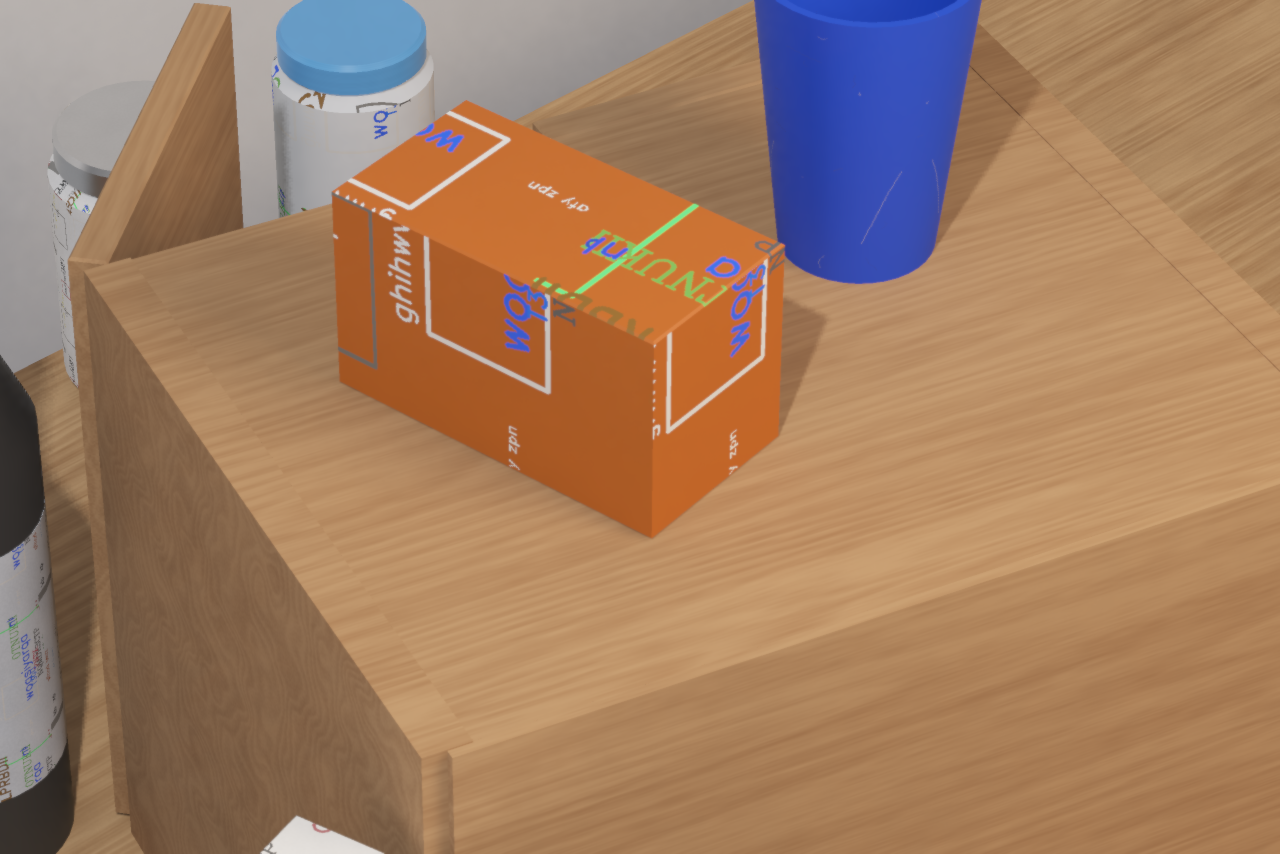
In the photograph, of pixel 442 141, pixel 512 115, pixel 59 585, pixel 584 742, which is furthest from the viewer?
pixel 512 115

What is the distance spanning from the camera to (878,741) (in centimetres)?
140.5

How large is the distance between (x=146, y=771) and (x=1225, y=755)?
395 millimetres

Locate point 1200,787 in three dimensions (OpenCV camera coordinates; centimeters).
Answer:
(18.6, 12.0, 149.4)

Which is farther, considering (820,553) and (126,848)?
(126,848)

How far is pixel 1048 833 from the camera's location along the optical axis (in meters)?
1.47

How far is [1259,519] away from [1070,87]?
66.1 centimetres

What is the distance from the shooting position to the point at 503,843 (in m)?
1.35

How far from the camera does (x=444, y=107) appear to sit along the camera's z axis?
234.4cm

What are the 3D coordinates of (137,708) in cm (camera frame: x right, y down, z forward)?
(-18.0, 10.1, 160.8)

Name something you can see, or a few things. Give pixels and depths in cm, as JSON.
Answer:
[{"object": "box", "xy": [559, 315], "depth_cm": 137.4}]

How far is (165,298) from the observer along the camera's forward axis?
149.8cm

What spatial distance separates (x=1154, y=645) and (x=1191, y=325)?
0.381 feet

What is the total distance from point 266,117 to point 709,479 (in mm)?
880

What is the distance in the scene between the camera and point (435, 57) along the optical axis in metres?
2.32

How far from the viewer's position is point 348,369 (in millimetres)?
1455

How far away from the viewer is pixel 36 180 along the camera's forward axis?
2160 mm

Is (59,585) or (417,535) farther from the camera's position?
(59,585)
